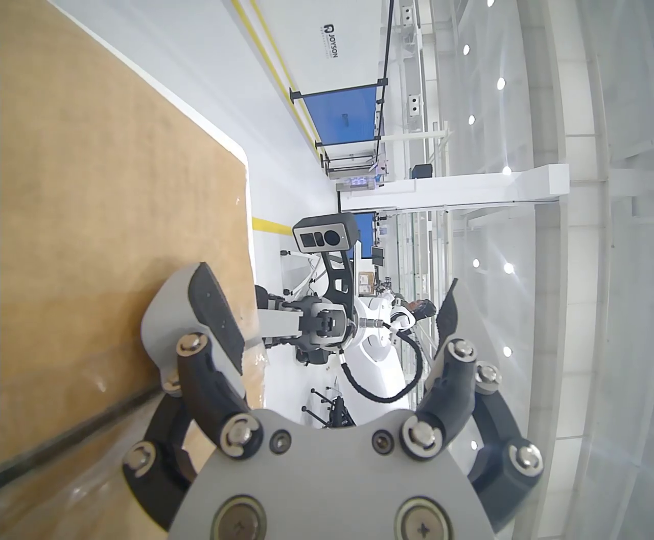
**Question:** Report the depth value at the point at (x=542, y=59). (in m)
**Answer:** Depth: 3.920 meters.

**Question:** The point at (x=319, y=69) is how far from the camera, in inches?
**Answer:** Around 94.9 inches.

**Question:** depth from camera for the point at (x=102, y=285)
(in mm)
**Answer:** Around 77 millimeters.

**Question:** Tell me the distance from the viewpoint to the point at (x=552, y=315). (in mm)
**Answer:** The point at (x=552, y=315) sits about 4349 millimeters away.

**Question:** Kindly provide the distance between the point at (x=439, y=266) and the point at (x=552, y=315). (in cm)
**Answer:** Close to 258.9 centimeters.

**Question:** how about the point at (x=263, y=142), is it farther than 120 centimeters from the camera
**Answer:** Yes.

